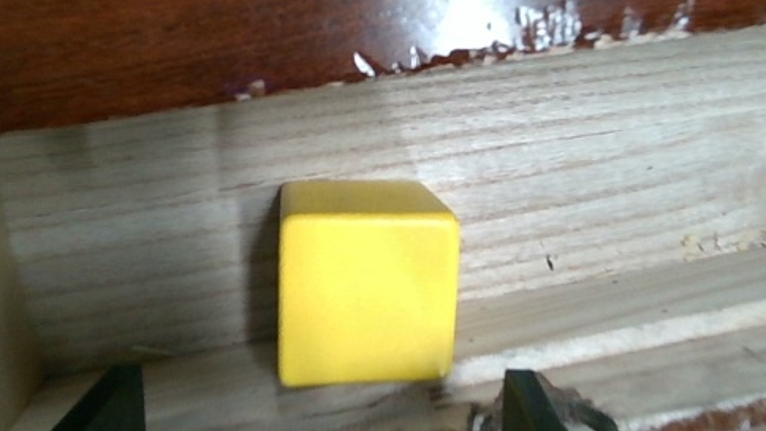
Input: Left or right of the claw is the block at (371,249)? Reply in plain English.
Output: Compared with the jaws, the block at (371,249) is off to the right.
Input: Per the end effector's camera, does it need to go up or down to point at the block at (371,249)? Reply in plain English.
Output: To point straight at the block at (371,249), the robot's hand shifts in its camera picture up.
Input: What depth would a depth sensor at the camera report for the block at (371,249) in cm? Reply in plain English.
Output: The camera is separated from the block at (371,249) by 16.7cm.
